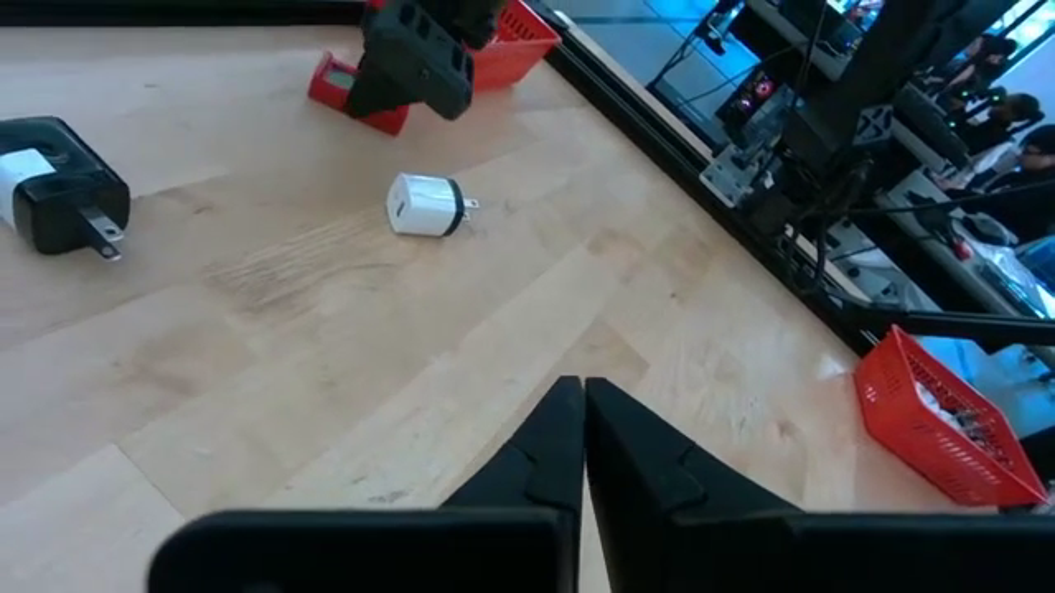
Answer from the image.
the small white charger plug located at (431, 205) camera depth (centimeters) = 30
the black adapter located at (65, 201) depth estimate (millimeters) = 186
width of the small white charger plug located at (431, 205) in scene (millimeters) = 47
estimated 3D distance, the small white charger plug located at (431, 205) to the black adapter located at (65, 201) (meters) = 0.16
